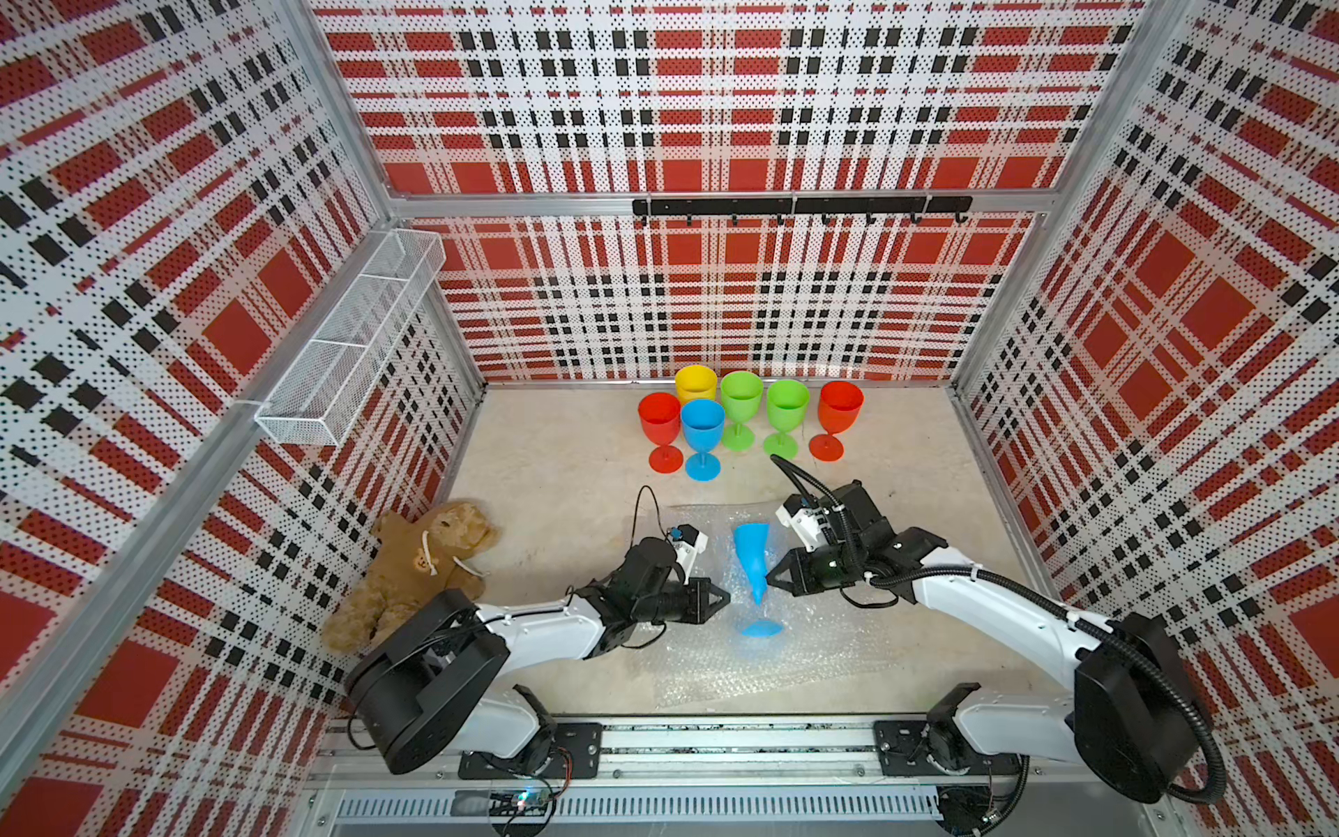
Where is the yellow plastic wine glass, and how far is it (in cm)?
(701, 381), 106.0 cm
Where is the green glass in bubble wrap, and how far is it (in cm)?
(743, 388), 102.5 cm
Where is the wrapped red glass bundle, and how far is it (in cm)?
(660, 413), 96.3 cm
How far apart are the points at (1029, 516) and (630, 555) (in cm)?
84.9
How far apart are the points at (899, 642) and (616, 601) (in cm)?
49.5
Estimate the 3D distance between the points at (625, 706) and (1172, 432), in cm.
89.8
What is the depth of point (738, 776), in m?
0.733
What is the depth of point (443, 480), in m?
1.123
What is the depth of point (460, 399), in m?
1.224
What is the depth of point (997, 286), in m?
1.072
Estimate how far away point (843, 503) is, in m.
0.664
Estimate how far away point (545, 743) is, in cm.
65.7
